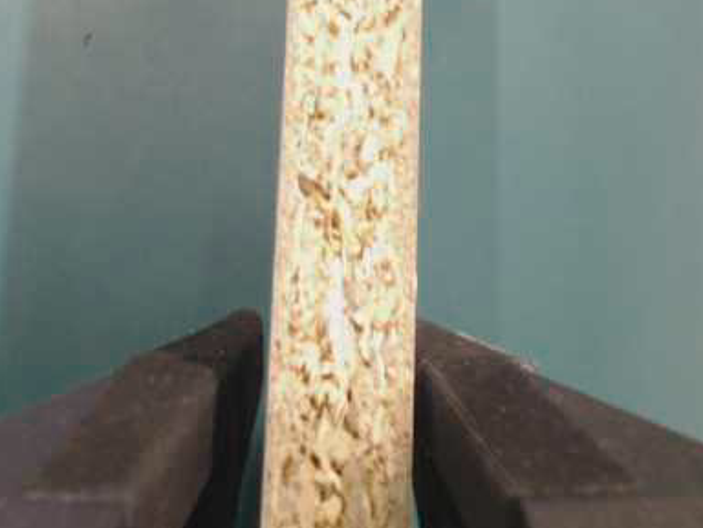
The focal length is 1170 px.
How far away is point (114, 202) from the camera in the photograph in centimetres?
18.2

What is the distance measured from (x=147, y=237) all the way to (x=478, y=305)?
53 mm

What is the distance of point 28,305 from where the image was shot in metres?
0.177

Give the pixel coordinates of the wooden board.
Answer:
(350, 233)

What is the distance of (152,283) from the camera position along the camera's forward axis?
18.0 cm

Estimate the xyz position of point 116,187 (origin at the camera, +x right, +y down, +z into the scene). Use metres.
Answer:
(-0.037, -0.012, 0.183)

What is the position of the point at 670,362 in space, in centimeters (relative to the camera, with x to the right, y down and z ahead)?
(5.0, 1.5, 18.4)

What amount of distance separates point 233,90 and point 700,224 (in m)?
0.078

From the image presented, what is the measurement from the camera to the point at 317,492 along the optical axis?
144 millimetres

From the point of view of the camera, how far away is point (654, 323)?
185mm

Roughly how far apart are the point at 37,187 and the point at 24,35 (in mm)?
26

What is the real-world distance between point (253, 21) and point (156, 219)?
37 millimetres

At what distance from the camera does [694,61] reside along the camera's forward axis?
19.5cm

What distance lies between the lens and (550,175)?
18.9 centimetres

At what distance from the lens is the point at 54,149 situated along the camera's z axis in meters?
0.183
